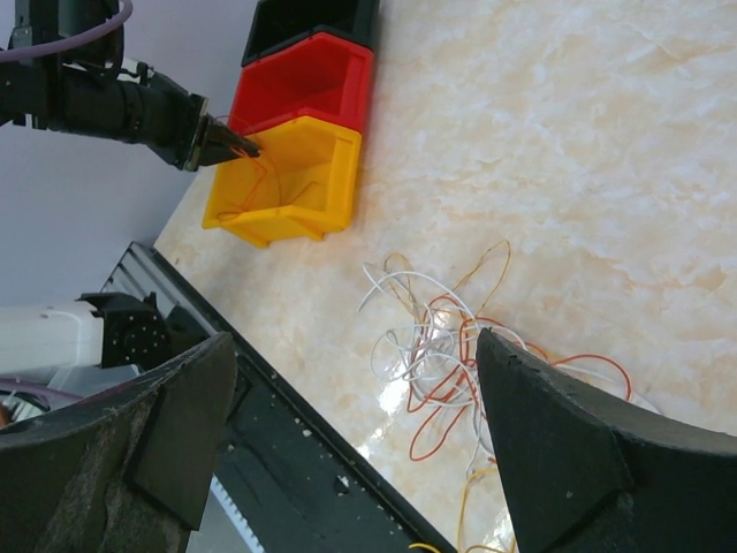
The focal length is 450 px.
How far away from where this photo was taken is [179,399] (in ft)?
0.328

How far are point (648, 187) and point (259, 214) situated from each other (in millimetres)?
368

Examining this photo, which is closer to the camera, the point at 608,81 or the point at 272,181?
the point at 608,81

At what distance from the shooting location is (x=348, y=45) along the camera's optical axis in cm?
54.4

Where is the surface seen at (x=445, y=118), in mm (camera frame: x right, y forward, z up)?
(85, 501, 181)

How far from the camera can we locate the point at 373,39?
0.570 metres

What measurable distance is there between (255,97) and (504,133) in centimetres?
34.7

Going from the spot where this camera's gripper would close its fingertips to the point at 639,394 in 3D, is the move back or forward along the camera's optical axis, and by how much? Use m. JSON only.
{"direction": "forward", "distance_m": 0.176}

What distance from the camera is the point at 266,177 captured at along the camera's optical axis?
60.0 centimetres

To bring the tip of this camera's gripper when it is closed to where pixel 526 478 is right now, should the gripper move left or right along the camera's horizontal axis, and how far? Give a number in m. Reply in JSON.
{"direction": "right", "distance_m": 0.041}

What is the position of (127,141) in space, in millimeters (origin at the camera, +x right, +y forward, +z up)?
(-234, 434, 135)

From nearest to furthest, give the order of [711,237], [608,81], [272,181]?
[711,237], [608,81], [272,181]

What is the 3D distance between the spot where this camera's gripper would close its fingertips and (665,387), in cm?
27.9

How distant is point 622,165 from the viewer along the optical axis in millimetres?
384

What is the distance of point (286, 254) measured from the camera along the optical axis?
0.562 meters

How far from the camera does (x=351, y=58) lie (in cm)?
54.6

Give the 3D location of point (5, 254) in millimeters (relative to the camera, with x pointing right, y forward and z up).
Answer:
(-527, 646, 38)

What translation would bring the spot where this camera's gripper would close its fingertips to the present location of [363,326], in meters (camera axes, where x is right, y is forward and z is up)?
(-0.002, 0.320, -0.028)

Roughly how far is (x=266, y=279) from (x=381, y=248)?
0.542 ft

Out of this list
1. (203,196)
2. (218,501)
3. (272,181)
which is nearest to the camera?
(218,501)

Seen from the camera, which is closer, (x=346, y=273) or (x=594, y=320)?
(x=594, y=320)

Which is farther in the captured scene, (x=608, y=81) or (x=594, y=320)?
(x=608, y=81)

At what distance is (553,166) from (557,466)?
381 millimetres

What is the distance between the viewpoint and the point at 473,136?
473mm

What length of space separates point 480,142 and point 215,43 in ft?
1.629

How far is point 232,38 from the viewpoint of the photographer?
0.726 meters

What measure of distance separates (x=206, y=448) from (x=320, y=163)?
490 millimetres
